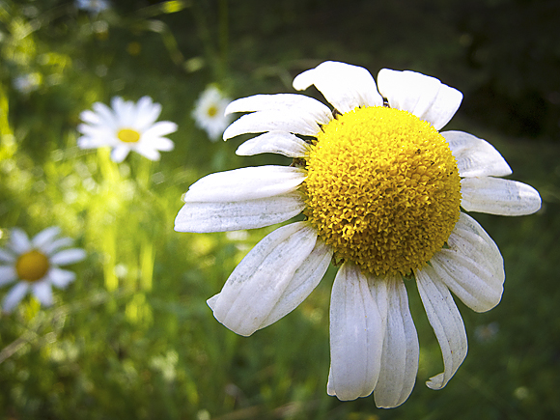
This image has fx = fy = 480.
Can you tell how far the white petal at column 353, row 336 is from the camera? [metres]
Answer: 0.049 meters
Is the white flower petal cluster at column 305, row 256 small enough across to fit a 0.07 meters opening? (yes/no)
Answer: yes
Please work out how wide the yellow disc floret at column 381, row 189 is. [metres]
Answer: 0.017 meters
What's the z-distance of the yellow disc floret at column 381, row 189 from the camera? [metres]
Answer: 0.050 meters
